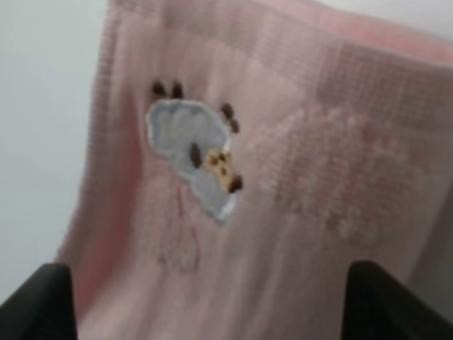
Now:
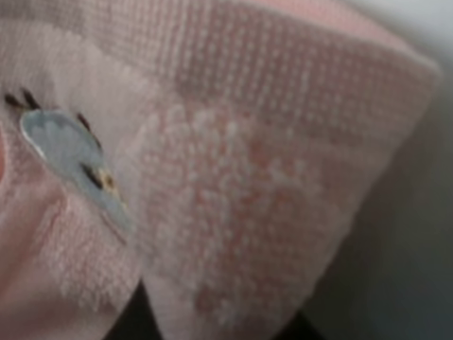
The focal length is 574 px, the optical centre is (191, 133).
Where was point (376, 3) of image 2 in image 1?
[445, 38]
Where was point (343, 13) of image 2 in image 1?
[420, 46]
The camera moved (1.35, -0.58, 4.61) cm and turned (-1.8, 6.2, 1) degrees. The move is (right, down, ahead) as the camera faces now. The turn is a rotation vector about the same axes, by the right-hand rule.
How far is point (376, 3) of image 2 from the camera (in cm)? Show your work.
Match in image 1: (445, 38)
Lens distortion: small
With the camera's turn undone = (445, 38) rotated by (1.8, -6.2, -1) degrees = (373, 20)
Disparity in y = 20 − 3 = 17 px
Pixels from centre = 20 − 133 = -113 px
Depth = (focal length × move down − pixels from centre × move ahead) / disparity = (574 × (-0.58) − (-113) × 4.61) / 17 = (-332.92 − (-520.93)) / 17 = 188.01 / 17 = 11.1 cm
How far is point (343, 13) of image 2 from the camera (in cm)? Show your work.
Match in image 1: (420, 46)
Lens distortion: small
With the camera's turn undone = (420, 46) rotated by (1.8, -6.2, -1) degrees = (350, 28)
Disparity in y = 28 − 13 = 15 px
Pixels from centre = 28 − 133 = -105 px
Depth = (focal length × move down − pixels from centre × move ahead) / disparity = (574 × (-0.58) − (-105) × 4.61) / 15 = (-332.92 − (-484.05)) / 15 = 151.13 / 15 = 10.1 cm
